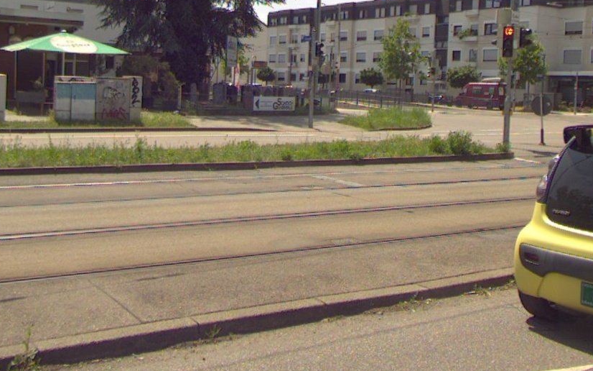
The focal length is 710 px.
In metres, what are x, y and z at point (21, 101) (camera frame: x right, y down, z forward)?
(-10.75, -3.10, 26.60)

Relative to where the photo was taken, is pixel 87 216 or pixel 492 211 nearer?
pixel 87 216

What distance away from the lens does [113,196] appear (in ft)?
28.2

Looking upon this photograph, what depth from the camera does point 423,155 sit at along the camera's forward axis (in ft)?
50.2

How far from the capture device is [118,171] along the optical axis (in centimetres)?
1070

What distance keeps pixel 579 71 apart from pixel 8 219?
72.5m

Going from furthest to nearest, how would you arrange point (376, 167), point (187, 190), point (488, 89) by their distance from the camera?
1. point (488, 89)
2. point (376, 167)
3. point (187, 190)

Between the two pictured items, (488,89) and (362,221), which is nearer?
(362,221)

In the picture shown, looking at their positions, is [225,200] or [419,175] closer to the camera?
[225,200]

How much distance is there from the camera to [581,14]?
72.3 metres

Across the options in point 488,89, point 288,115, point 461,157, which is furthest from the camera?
point 488,89

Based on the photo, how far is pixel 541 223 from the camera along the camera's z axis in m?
4.92

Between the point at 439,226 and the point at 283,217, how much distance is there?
5.49ft

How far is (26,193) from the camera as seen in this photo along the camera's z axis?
8.53 metres

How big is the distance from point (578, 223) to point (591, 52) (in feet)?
241

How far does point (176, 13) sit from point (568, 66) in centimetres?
4821

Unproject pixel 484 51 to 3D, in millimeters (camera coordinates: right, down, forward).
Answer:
(20220, -14049, 77809)

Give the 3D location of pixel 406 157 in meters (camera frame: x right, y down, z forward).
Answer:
(2.24, -0.59, 14.89)

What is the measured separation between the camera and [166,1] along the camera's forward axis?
37.2 metres

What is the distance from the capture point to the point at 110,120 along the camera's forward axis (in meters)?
21.9

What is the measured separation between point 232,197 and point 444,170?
530cm

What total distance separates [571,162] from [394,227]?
302 centimetres

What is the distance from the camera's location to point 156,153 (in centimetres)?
1202
